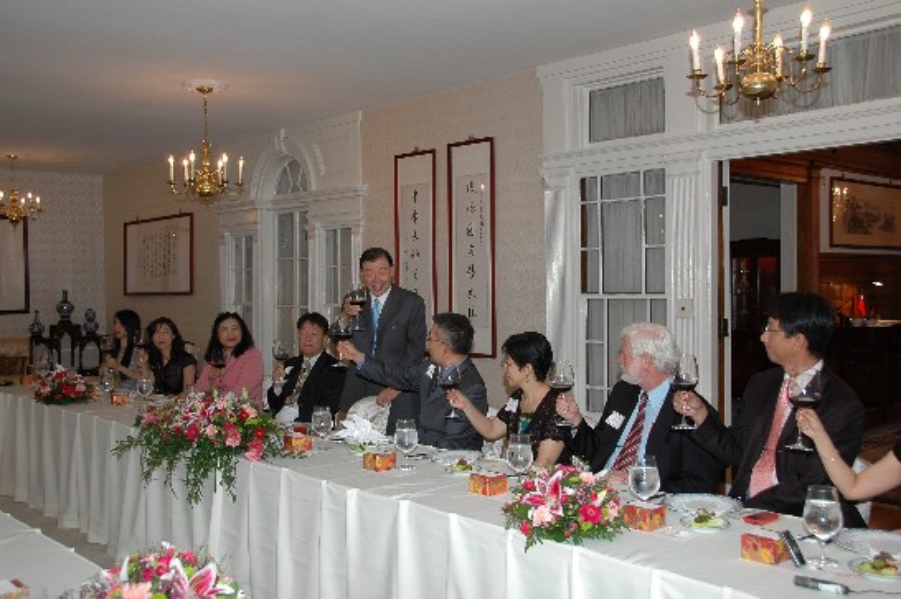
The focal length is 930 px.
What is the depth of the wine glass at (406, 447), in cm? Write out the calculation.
Opposite edges: (405, 419), (405, 471)
Real span ≈ 19.9 cm
Span in pixels = 471 - 419 = 52 px
Distance = focal length × real span / span in pixels = 930 × 19.9 / 52 = 355.9 cm
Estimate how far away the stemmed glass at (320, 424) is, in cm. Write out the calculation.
Opposite edges: (315, 406), (315, 448)
Real span ≈ 17.8 cm
Span in pixels = 448 - 406 = 42 px
Distance = focal length × real span / span in pixels = 930 × 17.8 / 42 = 394.1 cm
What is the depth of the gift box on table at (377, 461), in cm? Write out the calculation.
Opposite edges: (362, 462), (396, 461)
Real span ≈ 13.1 cm
Span in pixels = √((396 - 362)² + (462 - 461)²) = 34 px
Distance = focal length × real span / span in pixels = 930 × 13.1 / 34 = 358.3 cm
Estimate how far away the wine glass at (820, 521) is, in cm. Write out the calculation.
Opposite edges: (822, 484), (822, 568)
Real span ≈ 20.8 cm
Span in pixels = 568 - 484 = 84 px
Distance = focal length × real span / span in pixels = 930 × 20.8 / 84 = 230.3 cm
